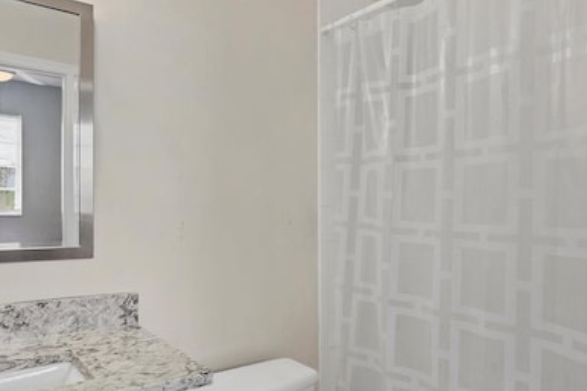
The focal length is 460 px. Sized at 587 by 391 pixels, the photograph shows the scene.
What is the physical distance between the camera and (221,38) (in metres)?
1.61

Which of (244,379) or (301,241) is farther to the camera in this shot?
(301,241)

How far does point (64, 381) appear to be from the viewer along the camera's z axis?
3.58 ft

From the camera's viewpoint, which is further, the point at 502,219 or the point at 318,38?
the point at 318,38

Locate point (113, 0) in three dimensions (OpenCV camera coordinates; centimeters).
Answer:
(-54, -58, 141)

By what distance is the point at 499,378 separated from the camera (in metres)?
1.30

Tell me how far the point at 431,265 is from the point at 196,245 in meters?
0.77

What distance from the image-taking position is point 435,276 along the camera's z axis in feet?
4.85

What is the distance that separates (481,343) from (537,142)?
59 centimetres

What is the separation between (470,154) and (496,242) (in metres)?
0.27

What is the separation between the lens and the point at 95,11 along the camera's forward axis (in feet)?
4.51

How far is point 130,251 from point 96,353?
0.35m

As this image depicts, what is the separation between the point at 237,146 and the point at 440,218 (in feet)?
2.38

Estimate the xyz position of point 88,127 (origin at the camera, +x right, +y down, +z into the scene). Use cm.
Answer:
(-59, -19, 134)

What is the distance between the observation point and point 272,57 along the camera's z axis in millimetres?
1744

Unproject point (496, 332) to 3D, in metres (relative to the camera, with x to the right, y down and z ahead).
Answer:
(0.58, 0.39, 1.31)

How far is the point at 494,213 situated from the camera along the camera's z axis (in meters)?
1.32

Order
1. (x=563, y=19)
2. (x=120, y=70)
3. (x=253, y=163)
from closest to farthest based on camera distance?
(x=563, y=19), (x=120, y=70), (x=253, y=163)

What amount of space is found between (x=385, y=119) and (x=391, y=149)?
4.6 inches

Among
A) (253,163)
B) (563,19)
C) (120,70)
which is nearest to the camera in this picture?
(563,19)

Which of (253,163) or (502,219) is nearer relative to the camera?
(502,219)

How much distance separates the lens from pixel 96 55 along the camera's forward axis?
1.37 m

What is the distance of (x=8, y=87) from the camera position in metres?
1.27
